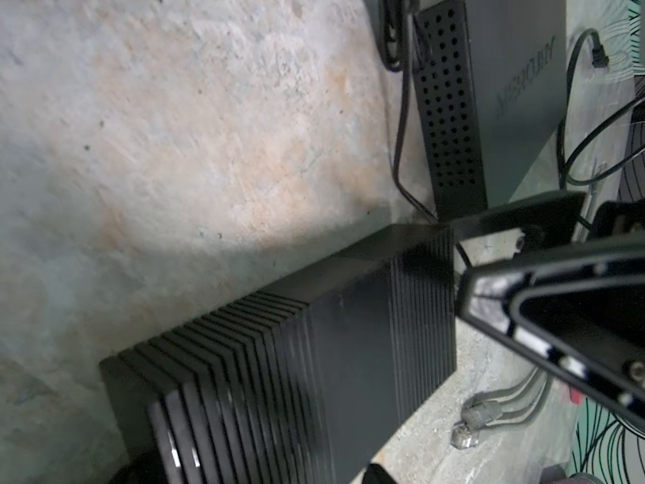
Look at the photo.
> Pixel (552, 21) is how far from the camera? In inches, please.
About 10.1 in from the camera.
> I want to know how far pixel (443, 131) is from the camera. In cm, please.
Roughly 19.4 cm.
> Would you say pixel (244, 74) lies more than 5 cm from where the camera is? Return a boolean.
true
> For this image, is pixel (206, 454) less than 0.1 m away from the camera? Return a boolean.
true
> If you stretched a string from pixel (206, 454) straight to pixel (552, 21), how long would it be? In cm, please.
roughly 29.6 cm
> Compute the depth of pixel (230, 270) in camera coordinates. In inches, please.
I'd estimate 4.2 in.
